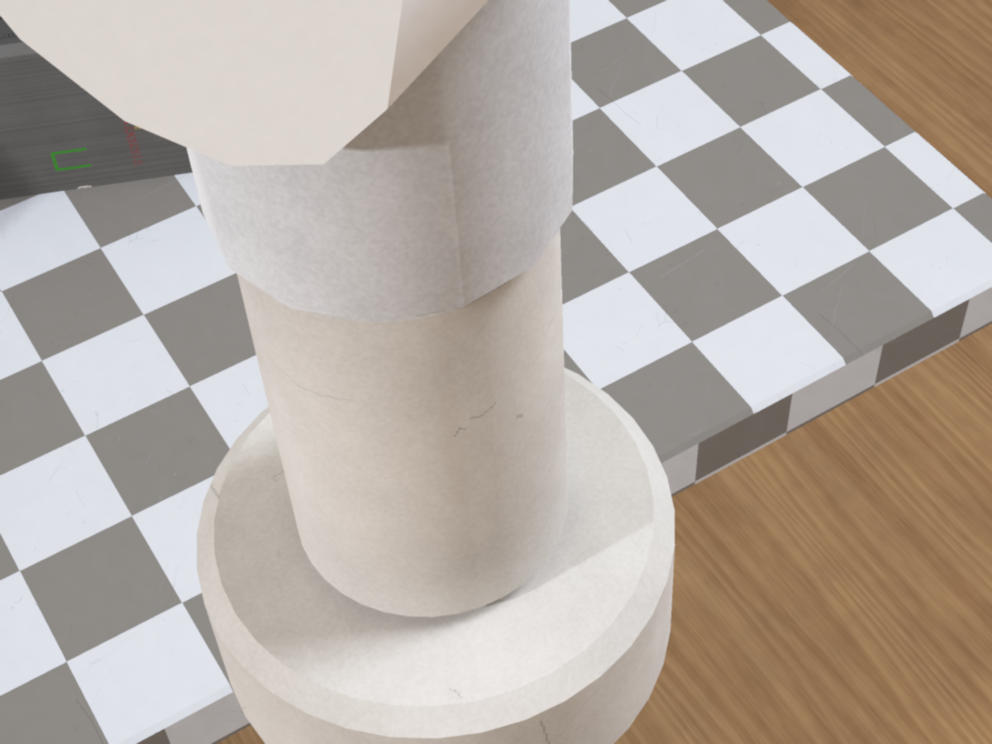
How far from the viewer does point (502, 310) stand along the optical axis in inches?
9.32

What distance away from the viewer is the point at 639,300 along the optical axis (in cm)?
66.6

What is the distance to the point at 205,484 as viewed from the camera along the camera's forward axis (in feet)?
2.031

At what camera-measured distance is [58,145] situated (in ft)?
2.284

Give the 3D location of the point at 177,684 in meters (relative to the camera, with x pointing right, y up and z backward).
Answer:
(-0.104, -0.102, -0.569)

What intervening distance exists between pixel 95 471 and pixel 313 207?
17.06 inches

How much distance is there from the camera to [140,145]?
703 millimetres

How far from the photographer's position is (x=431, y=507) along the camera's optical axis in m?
0.263

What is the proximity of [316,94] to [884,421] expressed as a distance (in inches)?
65.39

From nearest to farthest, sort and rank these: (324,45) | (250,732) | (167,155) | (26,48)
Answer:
1. (324,45)
2. (26,48)
3. (167,155)
4. (250,732)

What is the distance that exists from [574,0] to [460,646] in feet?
1.767

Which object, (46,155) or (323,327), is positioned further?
(46,155)

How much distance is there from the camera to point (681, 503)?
1727 mm

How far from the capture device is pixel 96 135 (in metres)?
0.695

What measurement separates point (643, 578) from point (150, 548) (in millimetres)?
343

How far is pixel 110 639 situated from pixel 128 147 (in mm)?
218

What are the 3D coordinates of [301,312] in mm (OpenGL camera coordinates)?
(-26, 8, -233)

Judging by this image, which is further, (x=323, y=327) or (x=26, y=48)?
(x=26, y=48)

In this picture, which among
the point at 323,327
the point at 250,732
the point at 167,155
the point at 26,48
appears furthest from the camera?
the point at 250,732

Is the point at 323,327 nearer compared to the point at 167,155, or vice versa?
the point at 323,327

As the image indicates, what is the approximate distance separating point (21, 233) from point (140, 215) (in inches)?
1.88

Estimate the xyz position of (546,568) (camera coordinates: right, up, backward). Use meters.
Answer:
(0.008, -0.033, -0.294)

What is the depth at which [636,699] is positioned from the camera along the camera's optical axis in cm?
30.5
